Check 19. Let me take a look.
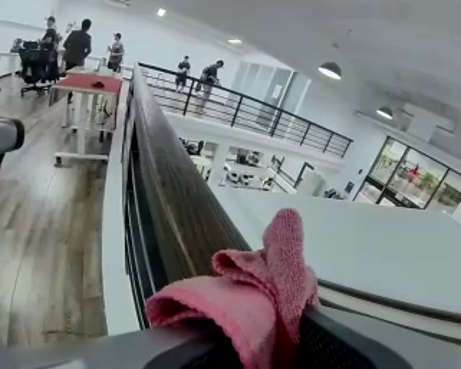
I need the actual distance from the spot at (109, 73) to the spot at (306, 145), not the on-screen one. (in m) About 4.75 m, straight-line.
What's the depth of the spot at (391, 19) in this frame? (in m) Estimated at 2.27 m.
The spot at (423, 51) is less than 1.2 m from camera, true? No.
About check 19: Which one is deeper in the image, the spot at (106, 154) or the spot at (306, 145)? Looks like the spot at (306, 145).
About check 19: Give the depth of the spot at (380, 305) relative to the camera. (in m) Around 0.97 m.
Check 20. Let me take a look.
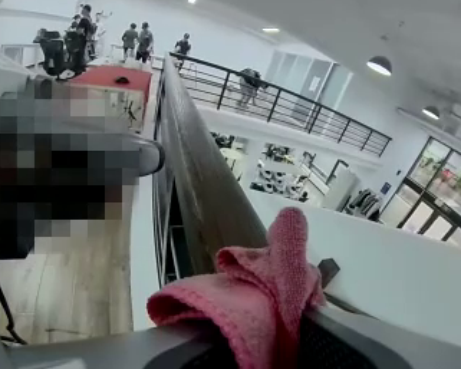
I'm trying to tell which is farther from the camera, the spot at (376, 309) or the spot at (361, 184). Farther: the spot at (361, 184)
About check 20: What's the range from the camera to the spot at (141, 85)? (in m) The depth is 1.65 m.
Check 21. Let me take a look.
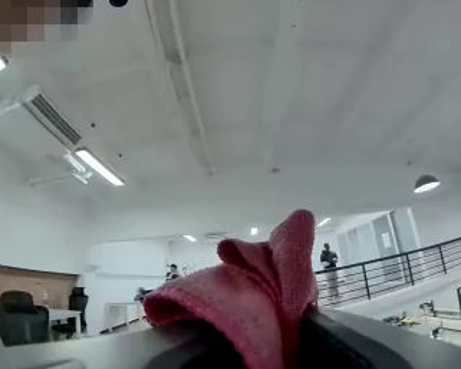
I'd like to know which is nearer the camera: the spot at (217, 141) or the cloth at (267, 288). The cloth at (267, 288), I think.
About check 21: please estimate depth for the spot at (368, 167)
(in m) 3.84 m, roughly.
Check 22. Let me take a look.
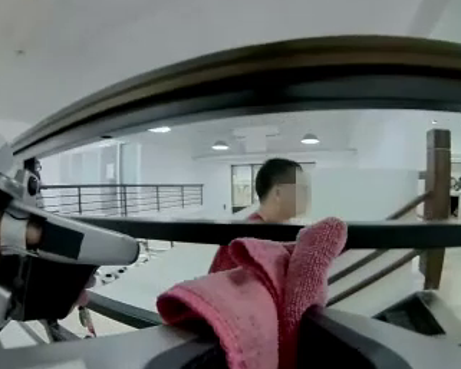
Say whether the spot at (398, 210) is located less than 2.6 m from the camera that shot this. Yes.
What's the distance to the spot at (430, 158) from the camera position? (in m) About 1.06 m.
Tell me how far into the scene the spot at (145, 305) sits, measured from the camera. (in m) 2.10 m from the camera.
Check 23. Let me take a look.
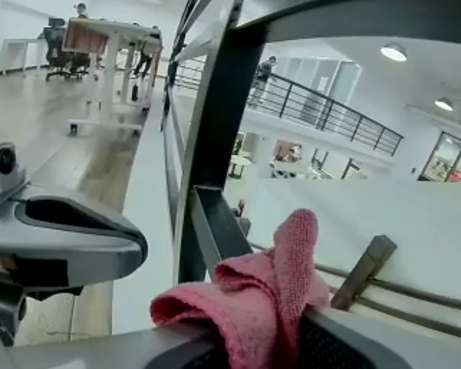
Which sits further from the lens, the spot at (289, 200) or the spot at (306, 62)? I'd go with the spot at (306, 62).
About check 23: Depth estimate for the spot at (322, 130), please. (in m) Depth: 4.44 m.
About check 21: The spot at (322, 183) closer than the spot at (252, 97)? No.
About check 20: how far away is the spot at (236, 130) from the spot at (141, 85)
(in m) Looks like 2.55 m.
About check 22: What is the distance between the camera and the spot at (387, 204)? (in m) It's about 1.20 m away.
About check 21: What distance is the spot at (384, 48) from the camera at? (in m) 1.88 m or so.
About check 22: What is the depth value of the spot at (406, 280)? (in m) Depth: 1.08 m.
